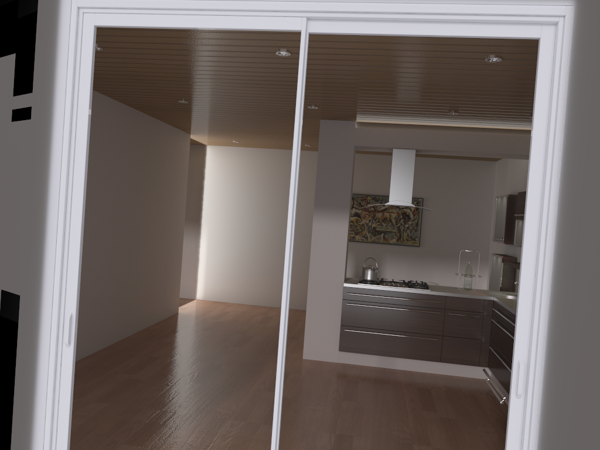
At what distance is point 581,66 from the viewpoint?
2.19m

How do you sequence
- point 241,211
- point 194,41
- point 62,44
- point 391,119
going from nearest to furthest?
point 62,44 → point 194,41 → point 391,119 → point 241,211

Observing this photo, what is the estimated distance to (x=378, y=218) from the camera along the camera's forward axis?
863 centimetres

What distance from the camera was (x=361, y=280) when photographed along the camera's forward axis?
596 centimetres

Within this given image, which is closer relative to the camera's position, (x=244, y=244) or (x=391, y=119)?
(x=391, y=119)

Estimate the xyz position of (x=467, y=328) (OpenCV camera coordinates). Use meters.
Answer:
(1.79, 1.10, 5.54)

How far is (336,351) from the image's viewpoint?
582 cm

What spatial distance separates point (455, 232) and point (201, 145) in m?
4.55

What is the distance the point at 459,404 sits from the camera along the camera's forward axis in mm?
4752

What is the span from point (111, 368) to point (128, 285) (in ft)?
4.38

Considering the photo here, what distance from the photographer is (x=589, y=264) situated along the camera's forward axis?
220 centimetres

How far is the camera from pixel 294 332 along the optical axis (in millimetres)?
7133

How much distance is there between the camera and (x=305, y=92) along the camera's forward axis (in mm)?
4581

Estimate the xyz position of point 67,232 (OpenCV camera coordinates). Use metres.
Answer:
(-1.15, 0.04, 2.56)

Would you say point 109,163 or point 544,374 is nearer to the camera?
point 544,374

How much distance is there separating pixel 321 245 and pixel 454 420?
2295 millimetres

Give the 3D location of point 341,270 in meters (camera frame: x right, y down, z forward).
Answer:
(0.46, 0.51, 5.80)

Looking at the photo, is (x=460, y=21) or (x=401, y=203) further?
(x=401, y=203)

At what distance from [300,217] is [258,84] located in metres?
4.58

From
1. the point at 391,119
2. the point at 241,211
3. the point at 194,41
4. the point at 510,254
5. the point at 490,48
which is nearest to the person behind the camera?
the point at 490,48

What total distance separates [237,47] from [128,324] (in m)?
4.03

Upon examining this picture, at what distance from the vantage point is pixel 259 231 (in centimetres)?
893

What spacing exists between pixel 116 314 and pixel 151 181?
1.72 meters
